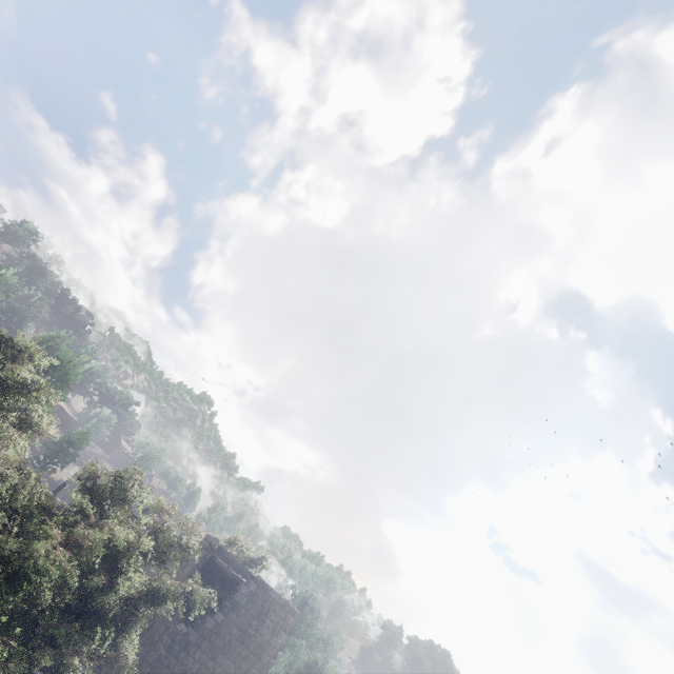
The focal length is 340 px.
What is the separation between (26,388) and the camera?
13.8m

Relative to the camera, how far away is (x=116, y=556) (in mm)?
11078

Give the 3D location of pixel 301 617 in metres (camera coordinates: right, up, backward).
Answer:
(-4.35, -34.61, -41.56)

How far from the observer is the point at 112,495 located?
12.3 m

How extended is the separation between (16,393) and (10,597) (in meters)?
9.13

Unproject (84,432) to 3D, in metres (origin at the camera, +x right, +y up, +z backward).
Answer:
(-26.38, -9.97, -35.25)

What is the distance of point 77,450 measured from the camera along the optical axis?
112 ft

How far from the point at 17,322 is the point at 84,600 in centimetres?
5503

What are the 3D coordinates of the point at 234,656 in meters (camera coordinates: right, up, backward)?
(-5.66, -17.61, -18.56)

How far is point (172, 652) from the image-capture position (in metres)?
17.1

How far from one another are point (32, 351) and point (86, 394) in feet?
248

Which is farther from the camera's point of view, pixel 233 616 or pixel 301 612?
pixel 301 612

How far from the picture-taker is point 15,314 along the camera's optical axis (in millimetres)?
48688

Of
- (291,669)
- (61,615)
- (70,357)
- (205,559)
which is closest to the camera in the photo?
(61,615)

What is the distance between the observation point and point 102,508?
1268 cm

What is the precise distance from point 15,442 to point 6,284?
41.3m

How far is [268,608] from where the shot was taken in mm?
20172

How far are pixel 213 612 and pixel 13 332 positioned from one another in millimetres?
50174

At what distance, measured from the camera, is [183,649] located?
17.4m

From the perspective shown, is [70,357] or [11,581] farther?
[70,357]

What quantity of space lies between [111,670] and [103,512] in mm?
13884

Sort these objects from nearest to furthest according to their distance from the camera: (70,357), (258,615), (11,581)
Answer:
(11,581), (258,615), (70,357)

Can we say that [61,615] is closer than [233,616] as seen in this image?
Yes
